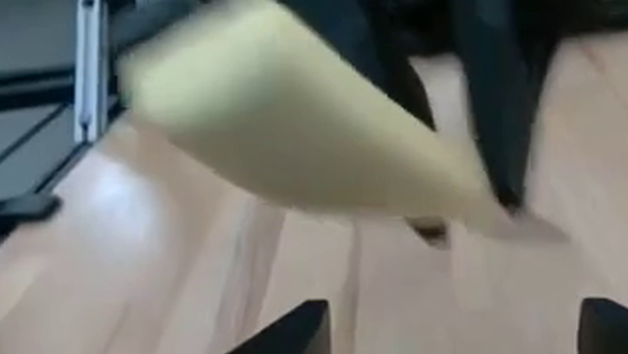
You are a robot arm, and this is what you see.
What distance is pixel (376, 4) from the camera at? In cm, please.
Looks like 17.8 cm.
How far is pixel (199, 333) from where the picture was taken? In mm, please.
Around 306 mm.
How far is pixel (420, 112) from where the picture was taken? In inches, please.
I'd estimate 6.5 in.
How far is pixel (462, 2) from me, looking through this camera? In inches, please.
It's 5.7 in away.
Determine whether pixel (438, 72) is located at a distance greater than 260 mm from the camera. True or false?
true
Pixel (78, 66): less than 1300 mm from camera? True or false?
true
